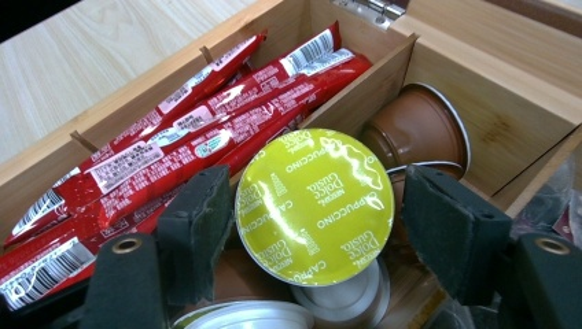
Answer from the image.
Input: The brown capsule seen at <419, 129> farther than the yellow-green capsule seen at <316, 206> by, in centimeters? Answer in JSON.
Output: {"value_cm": 3.1}
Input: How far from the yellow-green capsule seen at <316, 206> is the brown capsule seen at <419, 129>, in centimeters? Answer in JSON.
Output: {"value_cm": 6.4}
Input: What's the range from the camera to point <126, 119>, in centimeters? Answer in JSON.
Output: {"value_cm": 13.7}
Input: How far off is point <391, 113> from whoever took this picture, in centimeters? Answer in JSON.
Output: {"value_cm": 13.8}
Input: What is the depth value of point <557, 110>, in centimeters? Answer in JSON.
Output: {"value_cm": 10.4}
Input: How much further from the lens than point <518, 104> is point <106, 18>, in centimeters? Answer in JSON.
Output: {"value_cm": 19.1}
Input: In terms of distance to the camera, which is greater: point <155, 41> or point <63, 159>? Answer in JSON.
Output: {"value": "point <155, 41>"}
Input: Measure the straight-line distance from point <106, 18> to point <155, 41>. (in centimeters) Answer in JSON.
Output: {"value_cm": 7.8}
